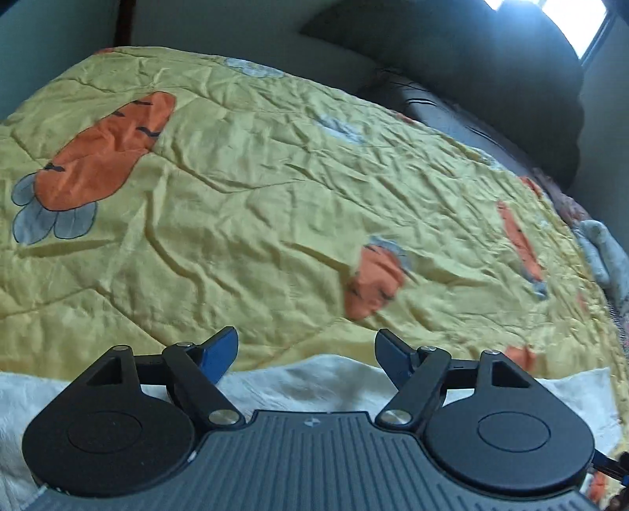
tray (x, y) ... no tray visible
